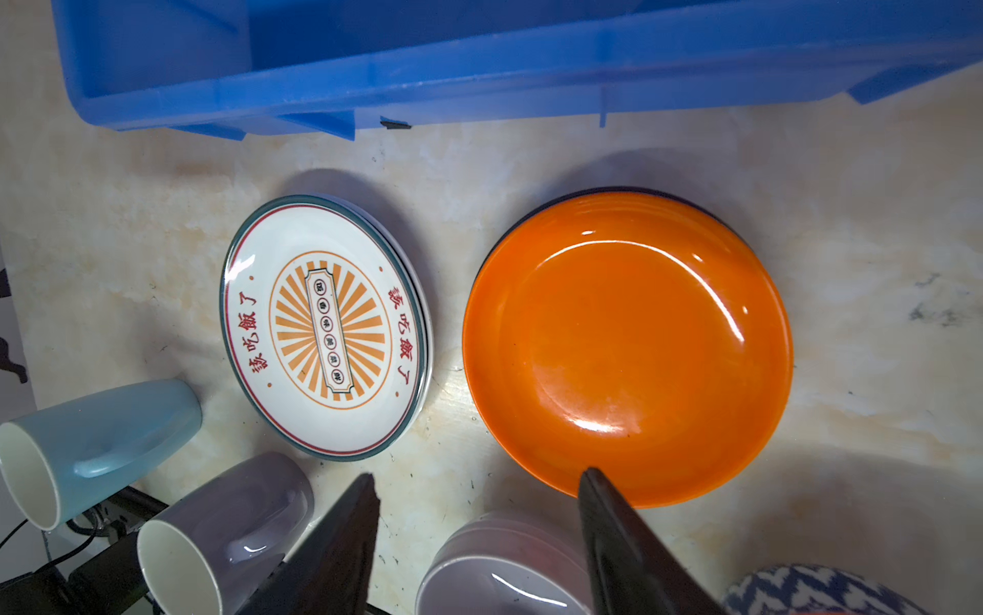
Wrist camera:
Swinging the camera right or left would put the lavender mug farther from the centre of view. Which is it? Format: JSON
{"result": "right"}
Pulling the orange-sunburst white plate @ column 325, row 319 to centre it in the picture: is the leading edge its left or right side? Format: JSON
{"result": "right"}
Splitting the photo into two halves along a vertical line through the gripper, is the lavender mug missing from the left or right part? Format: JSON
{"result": "right"}
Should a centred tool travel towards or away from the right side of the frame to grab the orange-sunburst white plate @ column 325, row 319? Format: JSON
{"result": "away from"}
